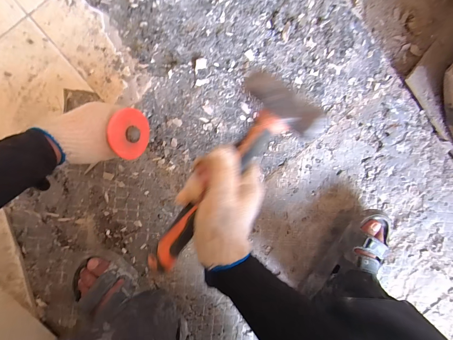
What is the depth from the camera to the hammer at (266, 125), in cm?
28.1
